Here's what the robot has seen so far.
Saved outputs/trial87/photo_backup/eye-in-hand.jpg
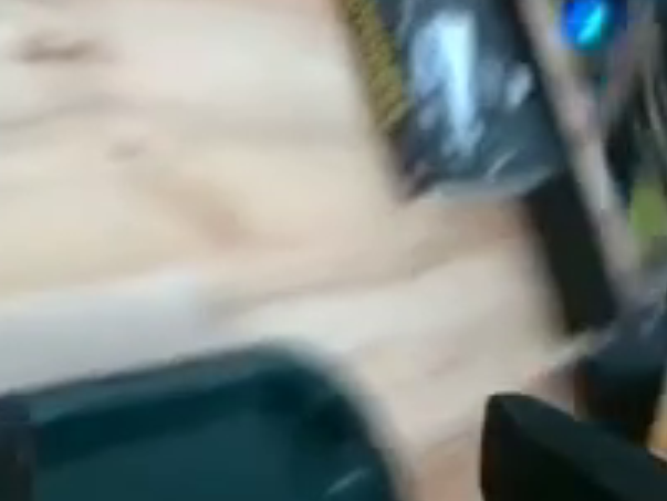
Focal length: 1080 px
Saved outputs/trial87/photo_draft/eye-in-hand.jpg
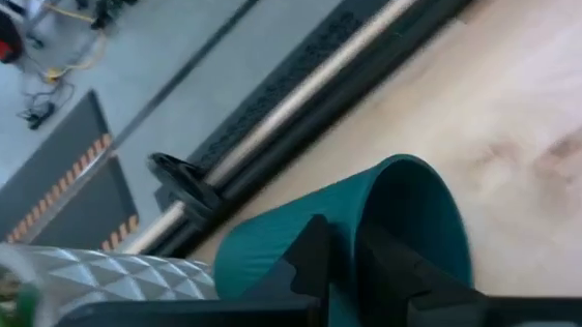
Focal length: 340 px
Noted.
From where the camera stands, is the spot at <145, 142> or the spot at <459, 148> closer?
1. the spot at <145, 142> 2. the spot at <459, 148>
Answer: 2.
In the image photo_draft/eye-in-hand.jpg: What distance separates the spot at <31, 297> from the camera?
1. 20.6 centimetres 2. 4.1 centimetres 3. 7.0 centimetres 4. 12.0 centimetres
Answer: 4.
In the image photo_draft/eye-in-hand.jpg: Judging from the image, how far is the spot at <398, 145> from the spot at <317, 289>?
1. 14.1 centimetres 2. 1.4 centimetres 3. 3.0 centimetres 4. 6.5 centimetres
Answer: 1.
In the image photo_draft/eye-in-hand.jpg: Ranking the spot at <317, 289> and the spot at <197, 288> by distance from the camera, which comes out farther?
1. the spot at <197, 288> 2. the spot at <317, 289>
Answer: 1.
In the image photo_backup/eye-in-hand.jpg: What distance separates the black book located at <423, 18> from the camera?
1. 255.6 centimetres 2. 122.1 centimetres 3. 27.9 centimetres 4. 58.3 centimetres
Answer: 4.
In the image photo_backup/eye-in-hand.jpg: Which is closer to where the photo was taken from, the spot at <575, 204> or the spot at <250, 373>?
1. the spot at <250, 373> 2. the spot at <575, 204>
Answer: 1.
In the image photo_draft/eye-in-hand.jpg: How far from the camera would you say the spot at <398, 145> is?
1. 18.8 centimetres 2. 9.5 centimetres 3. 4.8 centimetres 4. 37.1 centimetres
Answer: 1.
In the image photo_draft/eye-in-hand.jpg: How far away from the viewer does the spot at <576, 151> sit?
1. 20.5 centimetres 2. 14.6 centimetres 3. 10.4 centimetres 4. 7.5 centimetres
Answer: 2.
